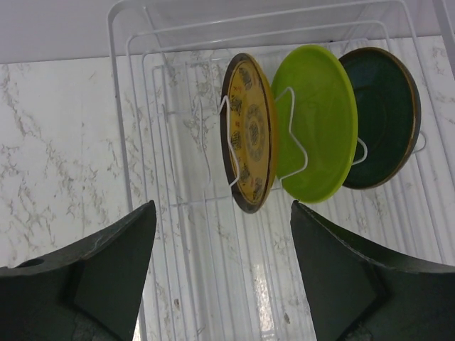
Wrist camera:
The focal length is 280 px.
| the lime green plate located at (x=324, y=122) lateral offset from jaws | Right by 8.6 centimeters |
| fingertips → the yellow patterned plate located at (x=253, y=123) | 14.1 centimeters |
| jaw tips to the dish rack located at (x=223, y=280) forward along the gripper's axis | 3.3 centimeters |
| the teal plate located at (x=387, y=99) depth along approach from the gripper tips | 11.9 centimeters |
